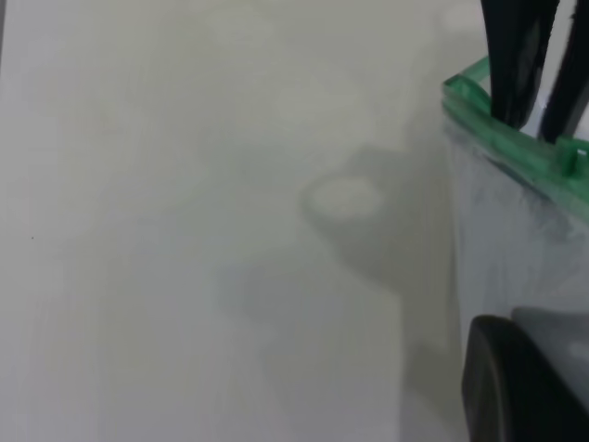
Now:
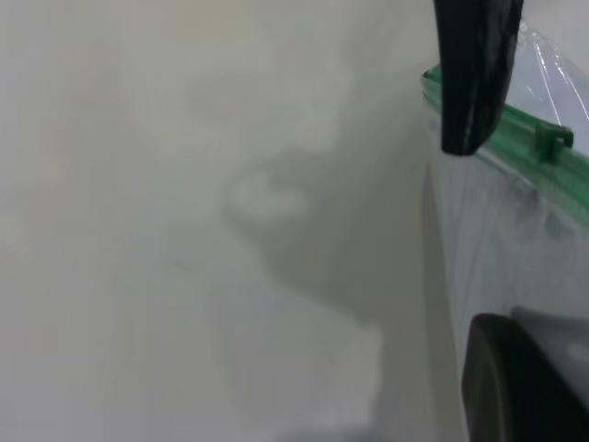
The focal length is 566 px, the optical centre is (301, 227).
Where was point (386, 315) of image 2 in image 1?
[451, 349]
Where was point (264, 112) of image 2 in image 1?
[337, 165]
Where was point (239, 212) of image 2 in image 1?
[314, 252]
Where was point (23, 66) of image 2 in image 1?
[129, 125]
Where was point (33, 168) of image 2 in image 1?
[135, 211]
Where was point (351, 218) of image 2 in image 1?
[416, 259]
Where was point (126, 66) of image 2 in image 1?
[217, 125]
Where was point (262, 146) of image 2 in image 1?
[334, 194]
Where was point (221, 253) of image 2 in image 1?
[297, 288]
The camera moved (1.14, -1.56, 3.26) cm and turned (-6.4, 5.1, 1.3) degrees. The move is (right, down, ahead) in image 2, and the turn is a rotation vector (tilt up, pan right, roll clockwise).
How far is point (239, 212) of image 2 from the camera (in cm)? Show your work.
In image 1: (314, 252)
Lens distortion: small
With the camera's turn undone = (314, 252) rotated by (6.4, -5.1, -1.3) degrees = (263, 189)
Disparity in x = 263 − 239 = 24 px
Pixels from centre = 263 − 301 = -38 px
Depth = (focal length × move right − pixels from centre × move ahead) ÷ disparity = (566 × 1.14 − (-38) × 3.26) ÷ 24 = (645.24 − (-123.88)) ÷ 24 = 769.12 ÷ 24 = 32.0 cm
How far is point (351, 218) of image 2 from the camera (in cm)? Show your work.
In image 1: (416, 259)
Lens distortion: small
With the camera's turn undone = (416, 259) rotated by (6.4, -5.1, -1.3) degrees = (364, 194)
Disparity in y = 194 − 218 = -24 px
Pixels from centre = 194 − 227 = -33 px
Depth = (focal length × move down − pixels from centre × move ahead) ÷ disparity = (566 × (-1.56) − (-33) × 3.26) ÷ (-24) = (-882.96 − (-107.58)) ÷ (-24) = -775.38 ÷ (-24) = 32.3 cm
